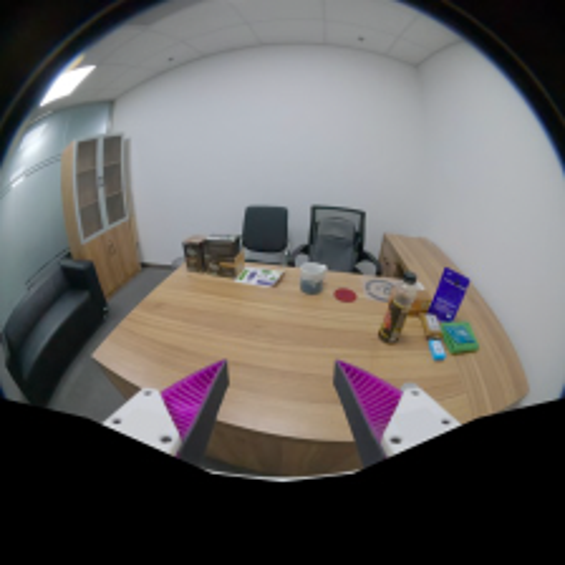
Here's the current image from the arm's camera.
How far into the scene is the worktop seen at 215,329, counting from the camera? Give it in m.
Approx. 0.66m
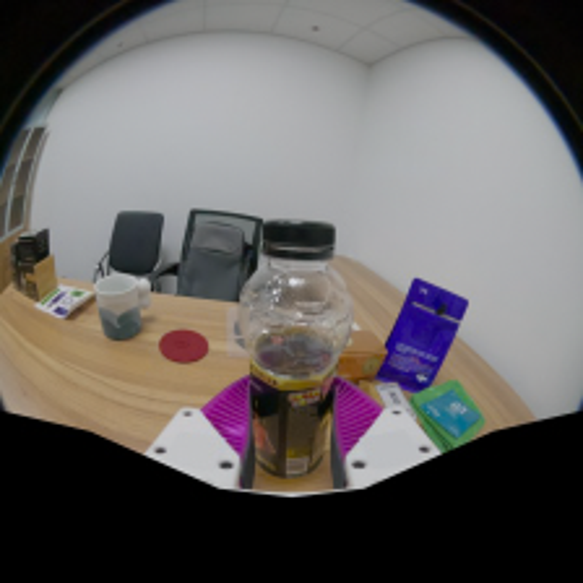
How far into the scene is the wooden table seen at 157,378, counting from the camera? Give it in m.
Approx. 0.27m
